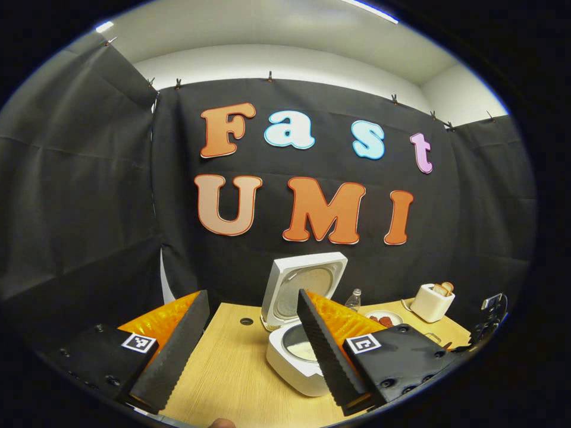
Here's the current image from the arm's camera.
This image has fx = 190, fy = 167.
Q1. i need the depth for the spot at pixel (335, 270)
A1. Seen from the camera, the spot at pixel (335, 270) lies at a depth of 48.3 cm.

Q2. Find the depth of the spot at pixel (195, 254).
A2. The scene depth at the spot at pixel (195, 254) is 86.5 cm.

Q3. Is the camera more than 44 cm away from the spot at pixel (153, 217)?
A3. Yes

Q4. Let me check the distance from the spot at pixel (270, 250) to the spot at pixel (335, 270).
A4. The vector from the spot at pixel (270, 250) to the spot at pixel (335, 270) has a length of 39.8 cm.

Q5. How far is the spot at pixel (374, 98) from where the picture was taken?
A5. The distance between the lens and the spot at pixel (374, 98) is 80.6 cm.

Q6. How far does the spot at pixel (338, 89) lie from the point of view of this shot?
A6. The scene depth at the spot at pixel (338, 89) is 79.2 cm.

